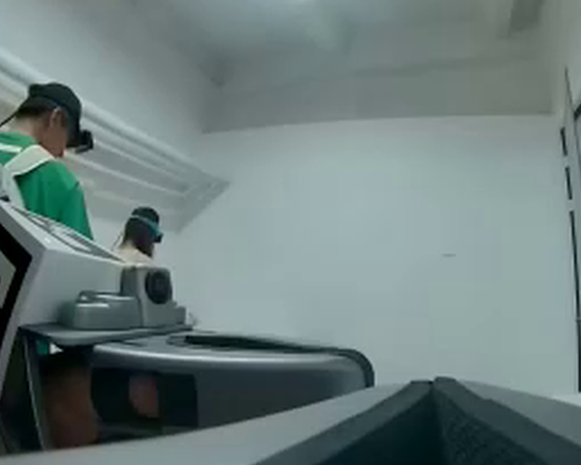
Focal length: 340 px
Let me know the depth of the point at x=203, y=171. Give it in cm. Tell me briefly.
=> The point at x=203, y=171 lies at roughly 296.1 centimeters from the camera.
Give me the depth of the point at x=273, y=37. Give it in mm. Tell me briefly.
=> The distance between the lens and the point at x=273, y=37 is 3110 millimeters.
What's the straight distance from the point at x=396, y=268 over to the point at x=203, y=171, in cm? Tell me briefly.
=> As the crow flies, the point at x=396, y=268 to the point at x=203, y=171 is 175.1 centimeters.
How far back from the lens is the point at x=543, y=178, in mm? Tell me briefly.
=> The distance from the camera to the point at x=543, y=178 is 1993 millimeters.
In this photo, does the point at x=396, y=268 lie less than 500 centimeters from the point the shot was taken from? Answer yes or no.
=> Yes.
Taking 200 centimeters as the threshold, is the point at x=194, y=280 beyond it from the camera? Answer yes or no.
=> Yes.
